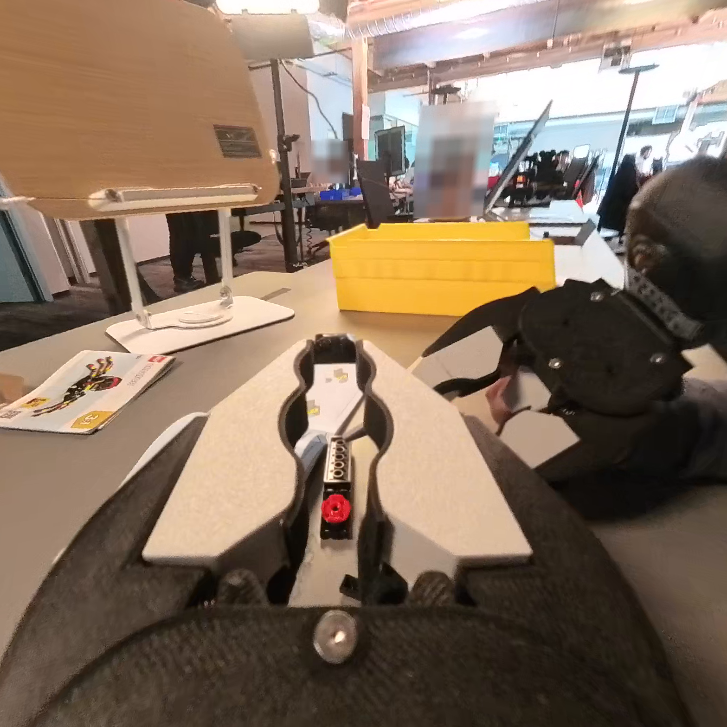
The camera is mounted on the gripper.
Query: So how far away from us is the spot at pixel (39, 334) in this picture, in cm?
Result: Roughly 257.4 centimetres.
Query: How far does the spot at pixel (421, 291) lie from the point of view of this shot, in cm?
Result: Roughly 52.4 centimetres from the viewpoint.
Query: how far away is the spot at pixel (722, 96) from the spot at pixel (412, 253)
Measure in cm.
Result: About 753.7 centimetres, straight-line.
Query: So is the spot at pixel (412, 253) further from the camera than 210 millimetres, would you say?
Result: Yes.
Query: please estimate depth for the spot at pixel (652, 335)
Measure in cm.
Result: Around 18.7 centimetres.
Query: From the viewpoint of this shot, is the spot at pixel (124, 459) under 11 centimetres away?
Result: No.
